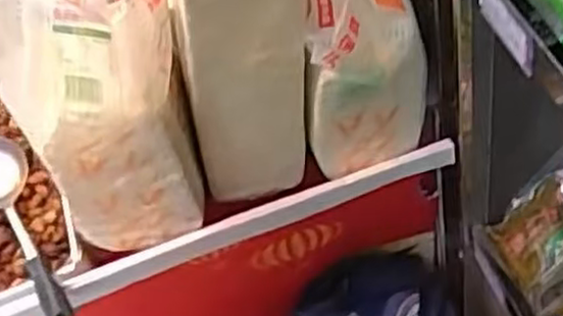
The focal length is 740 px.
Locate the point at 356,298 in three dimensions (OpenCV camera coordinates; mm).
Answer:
(109, 203, 1072)

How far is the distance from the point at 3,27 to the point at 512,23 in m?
0.475

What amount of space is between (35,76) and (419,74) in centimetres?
38.9

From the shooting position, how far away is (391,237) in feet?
3.529

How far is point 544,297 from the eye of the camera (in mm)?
944

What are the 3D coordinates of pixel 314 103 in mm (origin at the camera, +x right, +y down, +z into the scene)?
(37, -60, 824)

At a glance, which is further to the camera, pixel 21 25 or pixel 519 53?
pixel 21 25

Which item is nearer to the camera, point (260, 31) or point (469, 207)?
point (260, 31)

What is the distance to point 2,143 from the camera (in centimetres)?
103.6

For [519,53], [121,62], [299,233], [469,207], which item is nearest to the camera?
[519,53]

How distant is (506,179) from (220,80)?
0.451 metres

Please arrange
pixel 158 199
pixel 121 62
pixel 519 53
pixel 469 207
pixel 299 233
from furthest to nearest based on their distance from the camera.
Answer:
pixel 469 207 > pixel 299 233 > pixel 158 199 > pixel 121 62 > pixel 519 53

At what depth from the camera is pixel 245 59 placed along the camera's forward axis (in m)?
0.784

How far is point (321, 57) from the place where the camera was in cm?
72.2

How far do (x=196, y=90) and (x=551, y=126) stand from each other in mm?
456

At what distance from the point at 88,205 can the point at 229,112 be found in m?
0.184

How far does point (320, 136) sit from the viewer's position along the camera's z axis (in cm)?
86.5

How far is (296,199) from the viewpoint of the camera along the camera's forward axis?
892mm

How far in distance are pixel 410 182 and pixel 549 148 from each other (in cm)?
20.2

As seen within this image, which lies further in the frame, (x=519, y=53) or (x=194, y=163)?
(x=194, y=163)

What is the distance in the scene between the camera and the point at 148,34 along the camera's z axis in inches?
29.18

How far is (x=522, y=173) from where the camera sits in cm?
100.3

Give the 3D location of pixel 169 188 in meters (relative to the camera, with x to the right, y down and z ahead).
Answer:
(-0.118, 0.033, 0.839)
